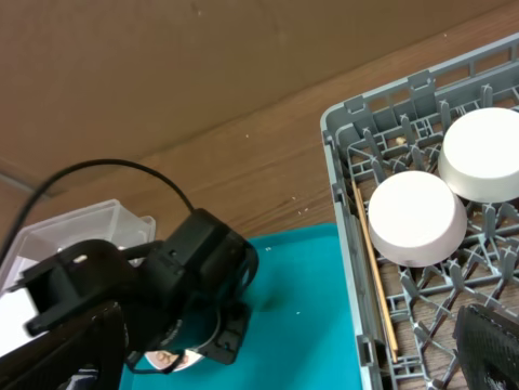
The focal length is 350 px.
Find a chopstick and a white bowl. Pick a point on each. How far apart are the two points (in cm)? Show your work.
Chopstick: pixel (355, 190), depth ≈ 53.3 cm
White bowl: pixel (492, 160), depth ≈ 39.0 cm
Gap across the image ≈ 13.1 cm
Depth gap = 53.3 - 39.0 = 14.3 cm
Straight-line distance = sqrt(gap across the image^2 + depth gap^2) = sqrt(13.1^2 + 14.3^2) = 19.4 cm
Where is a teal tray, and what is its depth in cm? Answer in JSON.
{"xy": [297, 355], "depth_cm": 47.4}
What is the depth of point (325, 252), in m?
0.53
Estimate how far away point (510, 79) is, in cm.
48.4
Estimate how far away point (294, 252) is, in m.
0.55
